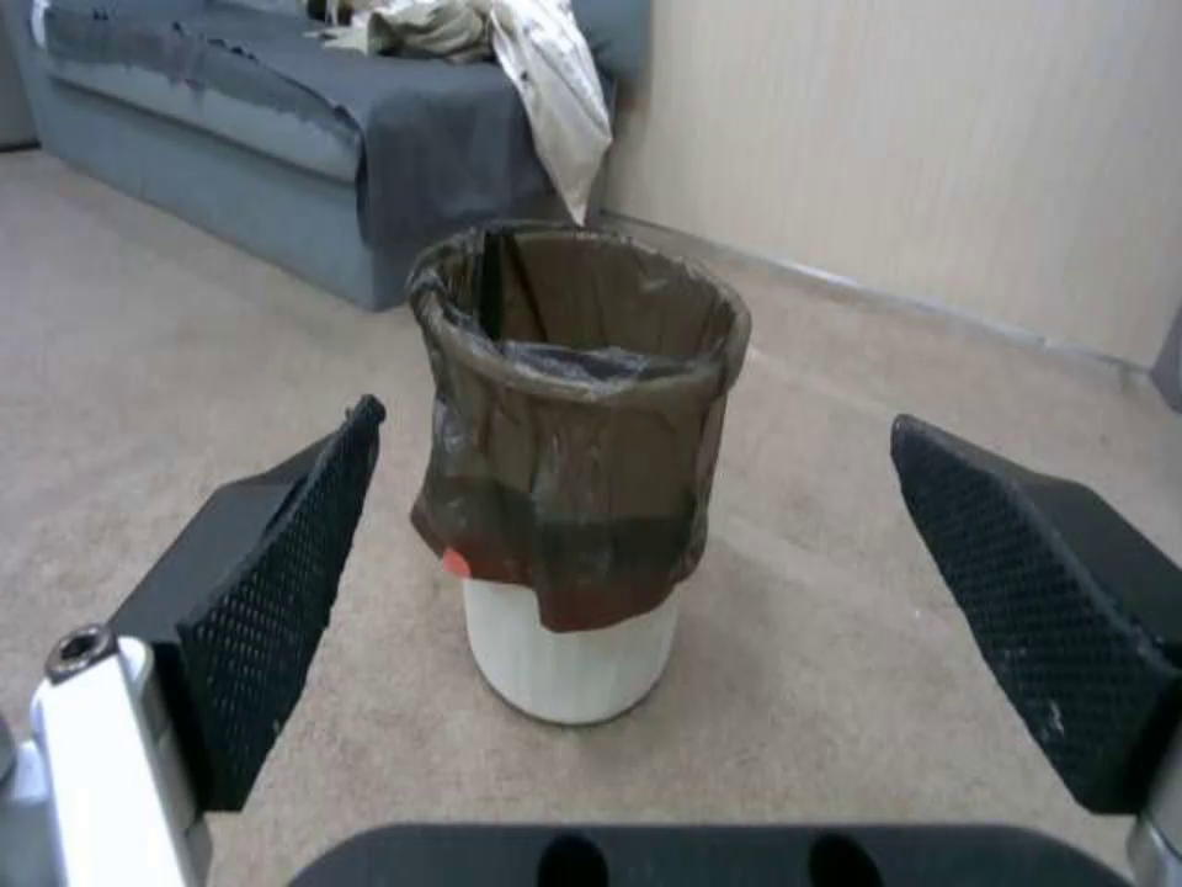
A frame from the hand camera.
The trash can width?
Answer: The width across the trash can works out to 7.9 inches.
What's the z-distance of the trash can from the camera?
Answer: The estimated depth of the trash can from the camera is 14.5 inches.
